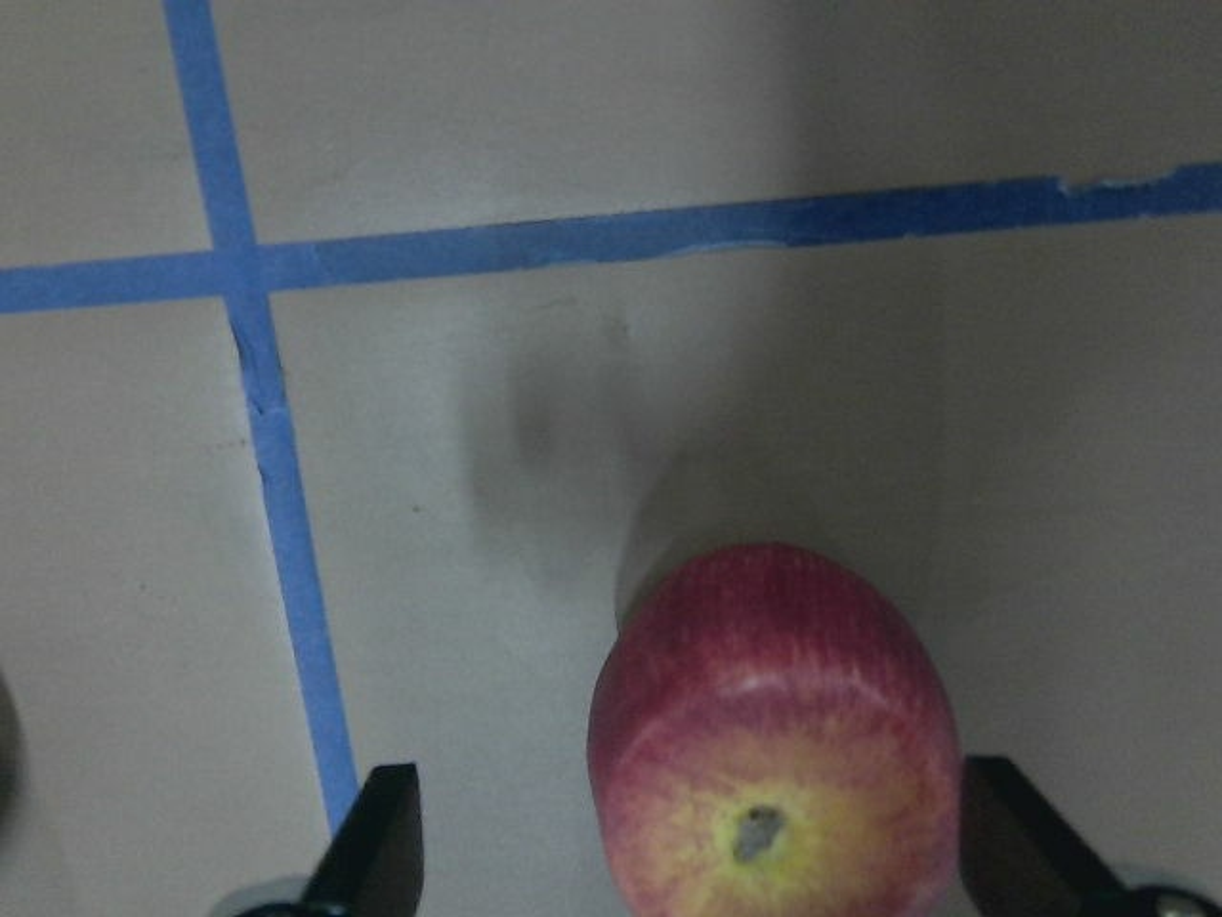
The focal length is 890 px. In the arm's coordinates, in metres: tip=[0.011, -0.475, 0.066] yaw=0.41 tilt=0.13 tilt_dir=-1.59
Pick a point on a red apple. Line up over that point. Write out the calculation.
Red apple: pixel (774, 746)
Spot straight below the gripper: (684, 779)
Gap right in the image ≈ 0.015 m
Gap up in the image ≈ 0.008 m
Image right, in the arm's axes = (cos(yaw), sin(yaw)) = (cos(0.41), sin(0.41)) = (0.917, 0.399)
Image up, in the arm's axes = (-sin(yaw), cos(yaw)) = (-0.399, 0.917)
Move = gap right · image right + gap up · image up = 0.015 · (0.917, 0.399) + 0.008 · (-0.399, 0.917) = (0.011, 0.013) m
Goal = tip + move = (0.011, -0.475) + (0.011, 0.013) = (0.022, -0.462) m
Distance to move = √(0.011² + 0.013²) = 0.017 m
Already lined up (within 0.02 m)? 0.017 < 0.02, so yes
